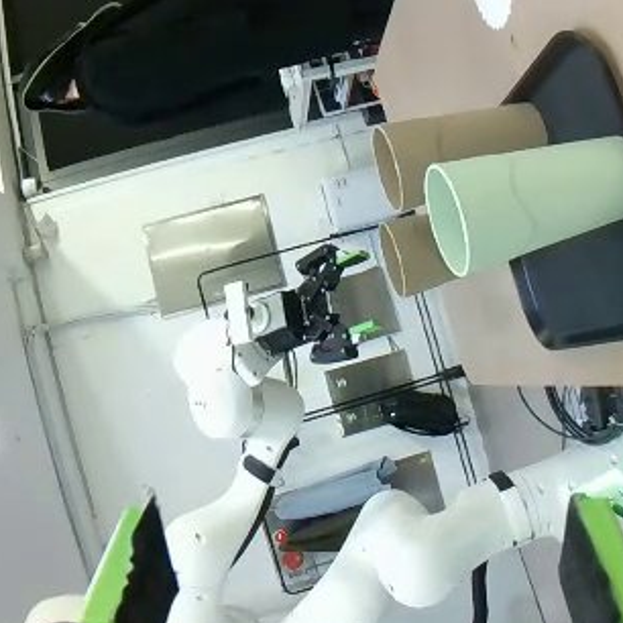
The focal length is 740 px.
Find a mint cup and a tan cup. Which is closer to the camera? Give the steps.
Mint cup: at (497, 208), depth ≈ 51.0 cm
Tan cup: at (408, 147), depth ≈ 65.3 cm
Compare the depths: 51.0 < 65.3
Answer: mint cup
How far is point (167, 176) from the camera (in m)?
4.463
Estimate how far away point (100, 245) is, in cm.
432.3
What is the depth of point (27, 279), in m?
4.021
